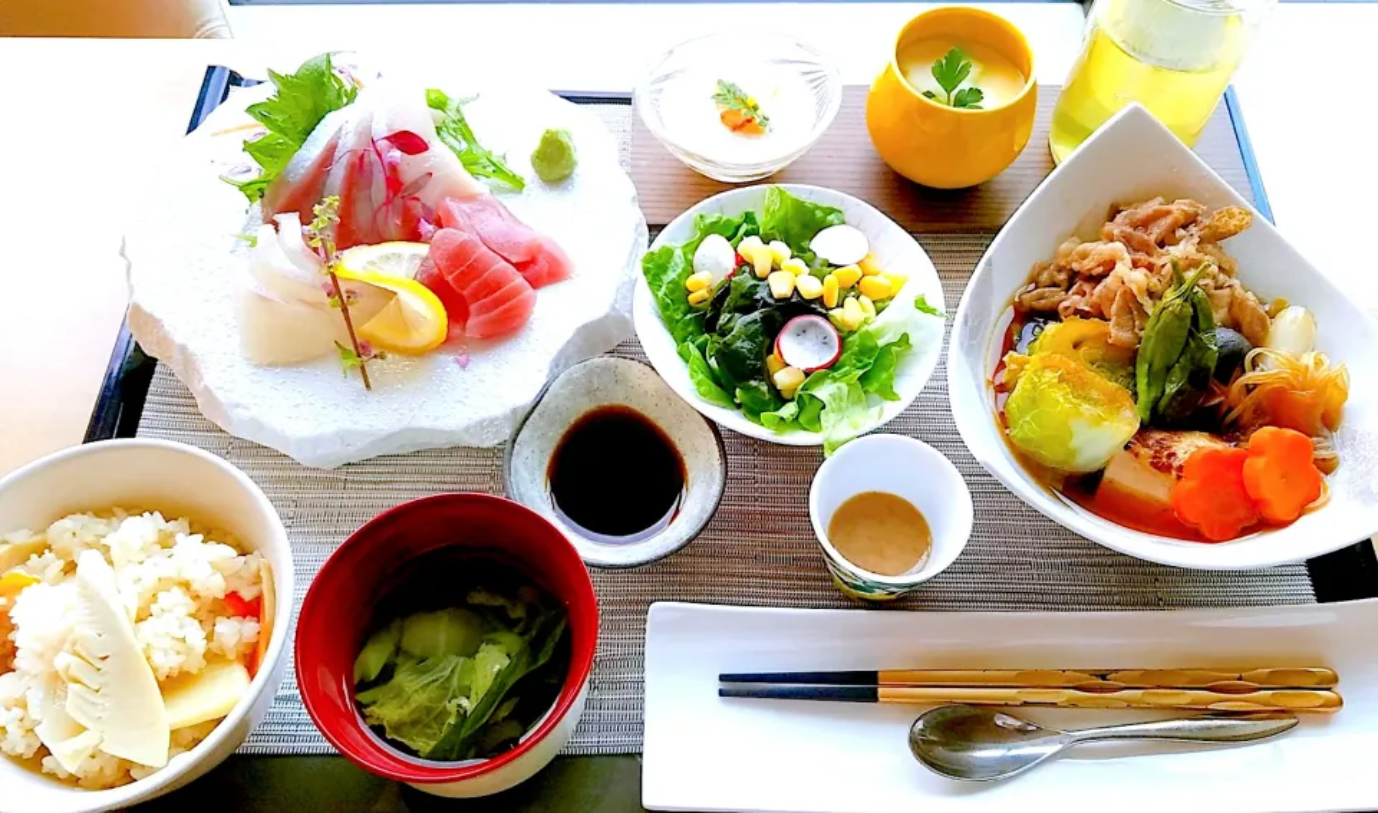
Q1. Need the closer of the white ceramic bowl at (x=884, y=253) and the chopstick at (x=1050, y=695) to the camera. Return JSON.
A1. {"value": "chopstick"}

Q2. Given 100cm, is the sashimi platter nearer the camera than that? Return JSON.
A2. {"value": true}

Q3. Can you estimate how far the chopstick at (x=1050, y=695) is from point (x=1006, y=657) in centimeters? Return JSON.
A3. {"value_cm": 2.0}

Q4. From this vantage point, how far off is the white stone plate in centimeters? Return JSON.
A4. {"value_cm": 52.2}

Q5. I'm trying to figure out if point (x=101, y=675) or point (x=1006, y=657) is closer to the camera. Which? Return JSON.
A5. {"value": "point (x=101, y=675)"}

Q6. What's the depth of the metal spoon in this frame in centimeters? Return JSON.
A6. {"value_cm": 46.7}

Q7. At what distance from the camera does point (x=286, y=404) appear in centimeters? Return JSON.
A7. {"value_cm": 51.7}

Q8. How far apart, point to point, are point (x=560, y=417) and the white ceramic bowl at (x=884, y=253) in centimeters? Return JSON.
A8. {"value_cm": 15.2}

